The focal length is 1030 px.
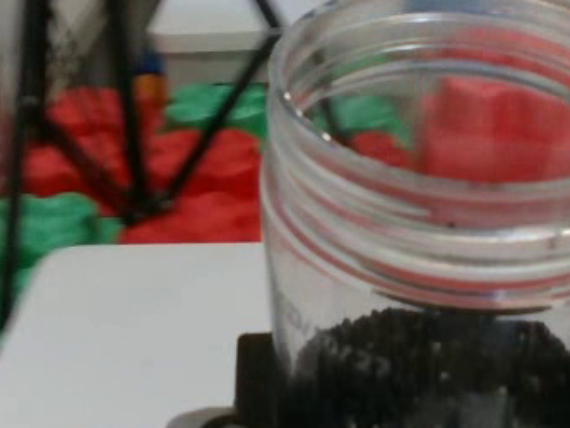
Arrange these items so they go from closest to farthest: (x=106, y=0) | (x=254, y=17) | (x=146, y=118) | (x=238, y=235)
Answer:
(x=106, y=0)
(x=238, y=235)
(x=146, y=118)
(x=254, y=17)

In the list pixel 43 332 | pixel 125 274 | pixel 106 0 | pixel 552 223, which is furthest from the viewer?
pixel 106 0

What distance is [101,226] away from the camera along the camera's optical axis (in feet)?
3.384

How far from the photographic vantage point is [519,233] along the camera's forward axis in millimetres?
131

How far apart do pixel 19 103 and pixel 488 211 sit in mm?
714

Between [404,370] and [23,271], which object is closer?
[404,370]

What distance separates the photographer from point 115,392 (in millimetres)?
670

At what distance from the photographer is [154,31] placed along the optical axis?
1.333 metres

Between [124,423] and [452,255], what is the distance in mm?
538

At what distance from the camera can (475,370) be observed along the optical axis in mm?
143

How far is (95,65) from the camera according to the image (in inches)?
64.90

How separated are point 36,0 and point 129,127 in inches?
7.33

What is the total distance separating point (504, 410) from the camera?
0.146 meters

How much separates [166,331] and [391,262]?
605 mm

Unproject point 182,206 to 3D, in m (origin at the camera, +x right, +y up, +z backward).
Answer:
(-0.101, 0.008, -1.010)

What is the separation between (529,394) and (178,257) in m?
0.686

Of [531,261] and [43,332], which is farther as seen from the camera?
[43,332]

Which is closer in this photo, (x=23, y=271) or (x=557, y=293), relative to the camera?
(x=557, y=293)

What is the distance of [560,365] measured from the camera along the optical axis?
0.144 m

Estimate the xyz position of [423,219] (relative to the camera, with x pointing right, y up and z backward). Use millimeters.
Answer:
(18, -1, -132)

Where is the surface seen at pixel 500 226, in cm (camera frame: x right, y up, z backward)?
(2.7, -0.2, -13.1)

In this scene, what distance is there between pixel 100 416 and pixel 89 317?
0.116m

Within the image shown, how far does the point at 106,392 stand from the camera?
671 mm
